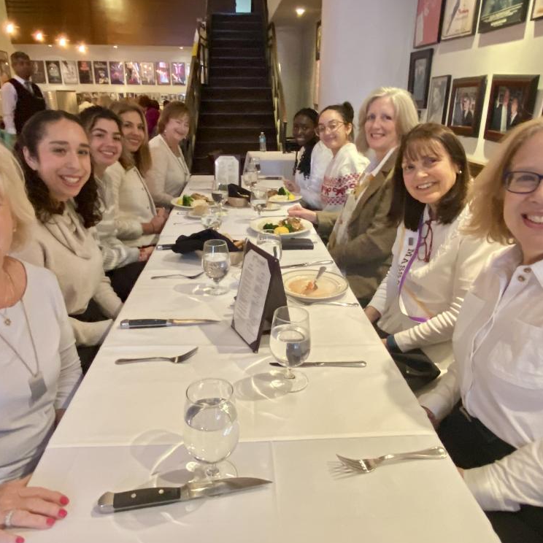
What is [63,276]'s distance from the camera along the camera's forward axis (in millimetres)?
1682

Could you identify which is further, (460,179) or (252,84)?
(252,84)

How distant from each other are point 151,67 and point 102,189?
27.7 ft

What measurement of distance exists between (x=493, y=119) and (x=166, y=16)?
8.88 m

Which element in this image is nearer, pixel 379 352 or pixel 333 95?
pixel 379 352

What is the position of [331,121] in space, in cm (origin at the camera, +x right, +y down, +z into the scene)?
(41, -102, 313)

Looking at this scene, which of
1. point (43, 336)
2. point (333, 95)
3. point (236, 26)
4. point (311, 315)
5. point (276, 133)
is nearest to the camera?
point (43, 336)

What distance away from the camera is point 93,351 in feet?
5.54

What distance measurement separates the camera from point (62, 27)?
9291 millimetres

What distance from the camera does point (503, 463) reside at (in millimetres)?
1018

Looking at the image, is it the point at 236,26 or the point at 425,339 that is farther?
the point at 236,26

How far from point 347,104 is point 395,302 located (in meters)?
1.94

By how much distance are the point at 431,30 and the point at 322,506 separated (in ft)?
11.8

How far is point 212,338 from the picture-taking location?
1281 mm

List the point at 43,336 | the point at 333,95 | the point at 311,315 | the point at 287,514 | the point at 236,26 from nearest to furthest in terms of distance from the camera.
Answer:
the point at 287,514
the point at 43,336
the point at 311,315
the point at 333,95
the point at 236,26

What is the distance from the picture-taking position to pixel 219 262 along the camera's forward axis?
1.47 metres

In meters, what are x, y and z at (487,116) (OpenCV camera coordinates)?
(1.26, -0.91, 2.71)

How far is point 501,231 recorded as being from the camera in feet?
4.26

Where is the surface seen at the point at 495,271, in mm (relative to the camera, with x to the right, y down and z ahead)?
(580, 1, 1198)

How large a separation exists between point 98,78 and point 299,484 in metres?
10.7

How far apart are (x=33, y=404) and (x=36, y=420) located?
0.12ft

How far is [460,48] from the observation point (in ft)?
9.98

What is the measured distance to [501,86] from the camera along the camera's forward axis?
8.36 feet
